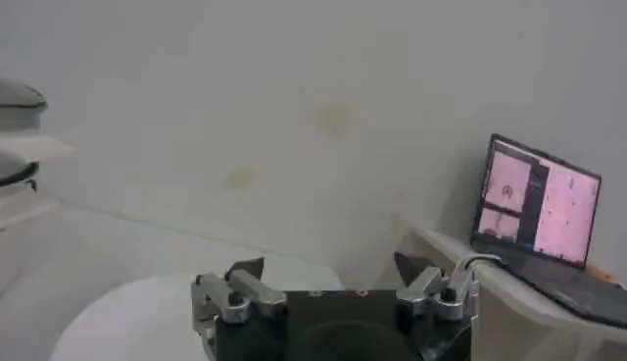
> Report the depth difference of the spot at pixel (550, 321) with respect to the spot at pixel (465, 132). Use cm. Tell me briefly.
Looks like -32.5 centimetres.
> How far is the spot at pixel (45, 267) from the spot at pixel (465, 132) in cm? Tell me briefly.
They're about 82.6 centimetres apart.
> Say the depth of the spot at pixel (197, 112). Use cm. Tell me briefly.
It's roughly 62.8 centimetres from the lens.
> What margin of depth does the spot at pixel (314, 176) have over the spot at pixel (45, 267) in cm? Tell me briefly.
Roughly 27.6 centimetres.
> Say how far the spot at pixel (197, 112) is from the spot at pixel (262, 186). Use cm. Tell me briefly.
That's roughly 19.7 centimetres.
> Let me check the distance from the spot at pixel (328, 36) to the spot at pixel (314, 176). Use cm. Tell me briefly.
Best guess: 28.8 centimetres.
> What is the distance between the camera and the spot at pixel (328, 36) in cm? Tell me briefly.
I'd estimate 64.7 centimetres.
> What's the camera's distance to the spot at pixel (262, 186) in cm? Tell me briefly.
About 68.3 centimetres.
